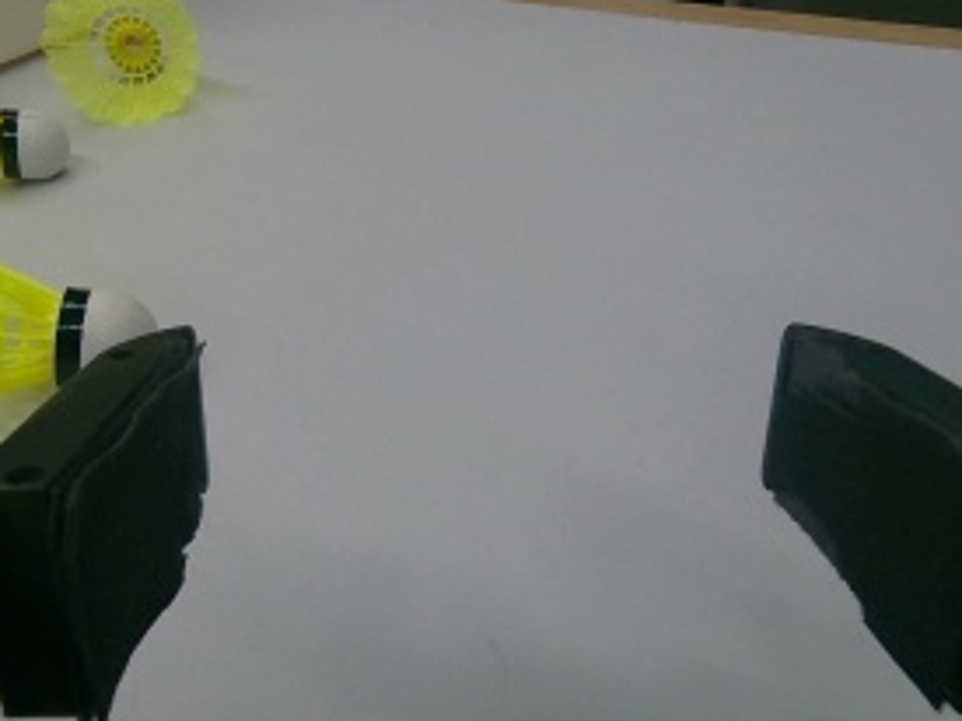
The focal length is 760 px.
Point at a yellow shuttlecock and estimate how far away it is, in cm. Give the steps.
Pixel: (117, 40)
Edge pixels: (43, 47), (197, 47)
Size in pixels = 197 − 43 = 154 px
Actual size ≈ 6.4 cm
Depth = focal length × actual size ÷ size in pixels = 760 × 6.4 ÷ 154 = 31.6 cm
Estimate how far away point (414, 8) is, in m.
0.454
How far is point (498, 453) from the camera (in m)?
0.182
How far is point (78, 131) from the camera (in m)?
0.337
